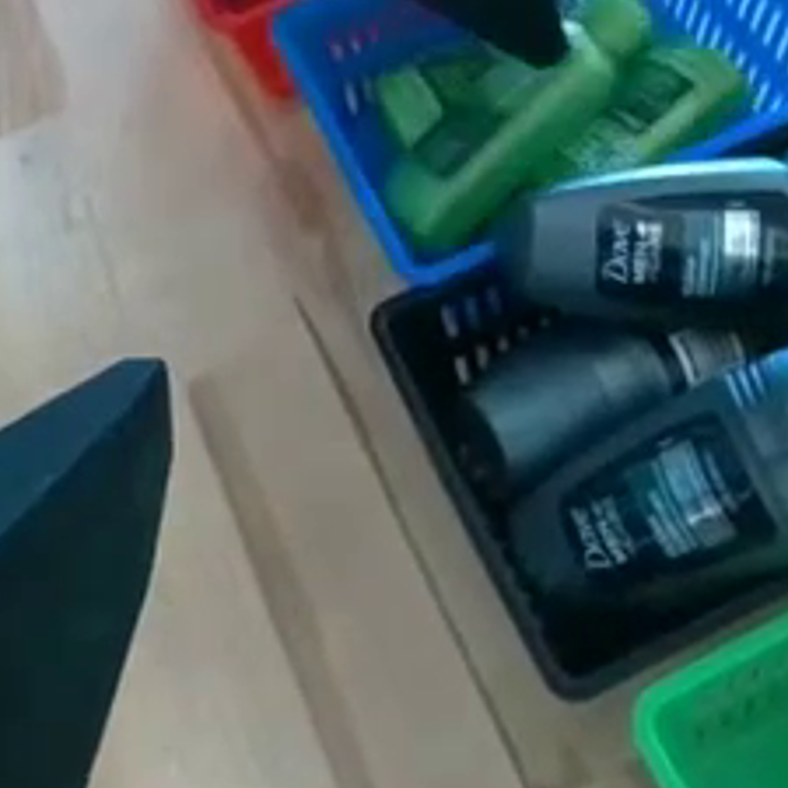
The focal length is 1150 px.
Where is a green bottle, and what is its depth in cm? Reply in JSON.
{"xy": [681, 89], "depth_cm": 37.0}
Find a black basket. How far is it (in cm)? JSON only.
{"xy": [450, 323], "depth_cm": 32.0}
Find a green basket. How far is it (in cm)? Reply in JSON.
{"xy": [782, 709], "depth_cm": 28.8}
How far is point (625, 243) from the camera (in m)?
0.290
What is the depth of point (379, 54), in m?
0.383
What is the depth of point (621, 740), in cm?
29.4
